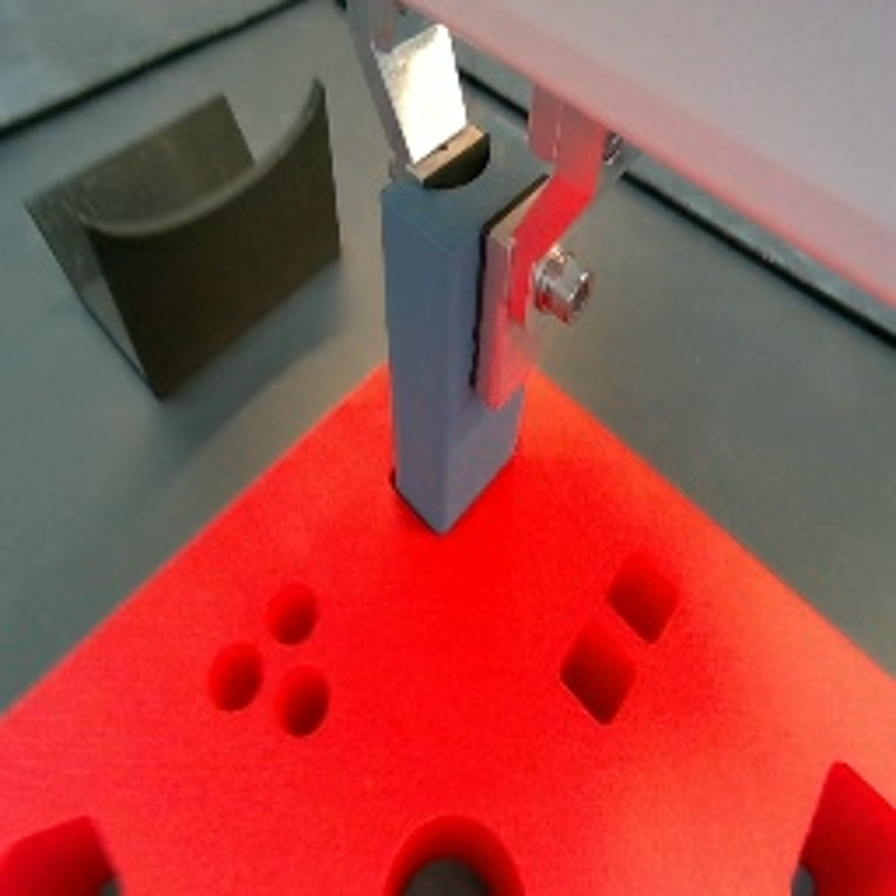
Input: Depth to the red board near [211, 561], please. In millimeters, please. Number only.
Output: 170
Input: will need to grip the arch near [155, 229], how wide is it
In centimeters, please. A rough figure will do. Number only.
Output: 14
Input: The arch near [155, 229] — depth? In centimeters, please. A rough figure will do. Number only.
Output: 23
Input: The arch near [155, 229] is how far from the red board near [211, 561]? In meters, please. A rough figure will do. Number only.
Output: 0.12
